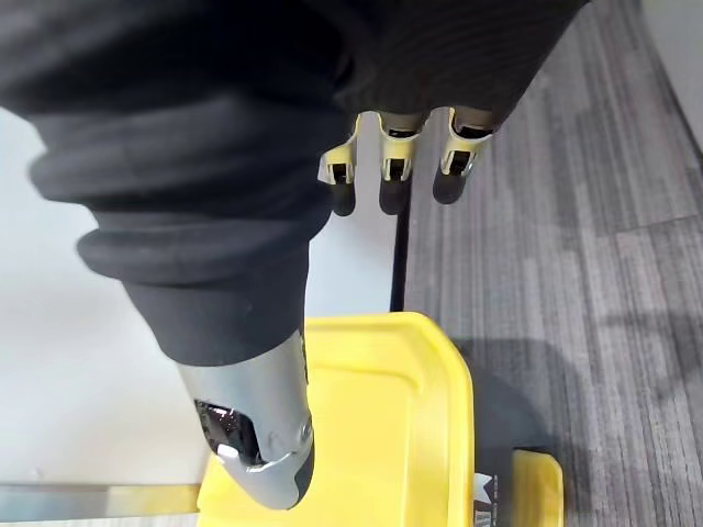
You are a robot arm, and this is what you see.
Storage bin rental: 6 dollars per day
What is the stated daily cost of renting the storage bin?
The stated rental cost is 6 dollars per day.
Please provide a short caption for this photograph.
Robotic hand above a yellow lid
Is the yellow lid near column 386, row 427 less than 60 centimeters away from where the picture was taken?
yes
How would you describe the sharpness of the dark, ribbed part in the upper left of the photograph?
Somewhat blurred
Work out how far the surface at column 291, row 281 is from the camera's viewpoint. Answer in cm.
Depth: 6.0 centimeters.
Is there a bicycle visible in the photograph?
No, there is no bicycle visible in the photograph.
